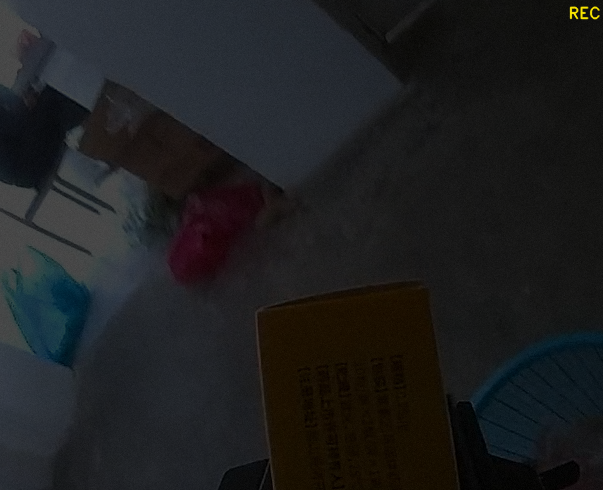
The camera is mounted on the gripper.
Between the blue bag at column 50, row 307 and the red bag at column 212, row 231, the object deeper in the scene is the blue bag.
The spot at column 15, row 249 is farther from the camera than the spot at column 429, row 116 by 104 centimetres.
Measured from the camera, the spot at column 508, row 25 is 97 centimetres away.
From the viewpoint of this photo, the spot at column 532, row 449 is 45 centimetres away.
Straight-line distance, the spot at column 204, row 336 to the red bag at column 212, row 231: 27 centimetres.
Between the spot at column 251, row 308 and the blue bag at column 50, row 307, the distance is 114 centimetres.
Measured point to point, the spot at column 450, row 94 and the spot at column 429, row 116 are 6 centimetres apart.
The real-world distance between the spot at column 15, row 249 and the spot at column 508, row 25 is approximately 201 centimetres.
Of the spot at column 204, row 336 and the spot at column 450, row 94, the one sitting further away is the spot at column 204, row 336.
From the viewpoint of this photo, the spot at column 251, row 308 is 113 centimetres away.
